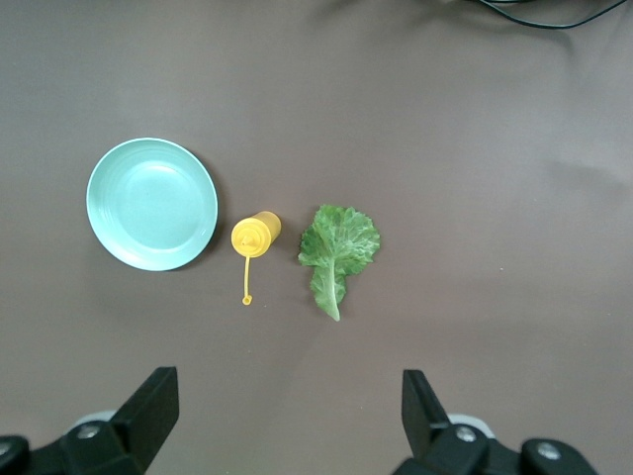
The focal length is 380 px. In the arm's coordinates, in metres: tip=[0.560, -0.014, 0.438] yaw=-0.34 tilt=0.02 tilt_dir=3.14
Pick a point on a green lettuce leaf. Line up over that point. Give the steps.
Green lettuce leaf: pixel (341, 239)
Where the gripper would land: (315, 243)
Gap right in the picture ≈ 0.040 m
Gap up in the picture ≈ 0.006 m
Picture right, in the arm's axes = (cos(yaw), sin(yaw)) = (cos(-0.34), sin(-0.34)) = (0.943, -0.333)
Picture up, in the arm's axes = (-sin(yaw), cos(yaw)) = (0.333, 0.943)
Move = gap right × picture right + gap up × picture up = 0.040 × (0.943, -0.333) + 0.006 × (0.333, 0.943) = (0.040, -0.008) m
New position = tip + move = (0.560, -0.014) + (0.040, -0.008) = (0.600, -0.022) m
Length of the move = √(0.040² + (-0.008)²) = 0.041 m
Lined up before moving (within 0.02 m)? 0.041 ≥ 0.02, so no
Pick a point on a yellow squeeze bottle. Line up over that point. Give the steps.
Yellow squeeze bottle: pixel (253, 235)
Where the gripper would land: (315, 243)
Gap right in the picture ≈ -0.069 m
Gap up in the picture ≈ 0.030 m
Picture right, in the arm's axes = (cos(yaw), sin(yaw)) = (cos(-0.34), sin(-0.34)) = (0.943, -0.333)
Picture up, in the arm's axes = (-sin(yaw), cos(yaw)) = (0.333, 0.943)
Move = gap right × picture right + gap up × picture up = -0.069 × (0.943, -0.333) + 0.030 × (0.333, 0.943) = (-0.055, 0.051) m
New position = tip + move = (0.560, -0.014) + (-0.055, 0.051) = (0.505, 0.037) m
Length of the move = √((-0.055)² + 0.051²) = 0.075 m
Lined up before moving (within 0.02 m)? 0.075 ≥ 0.02, so no
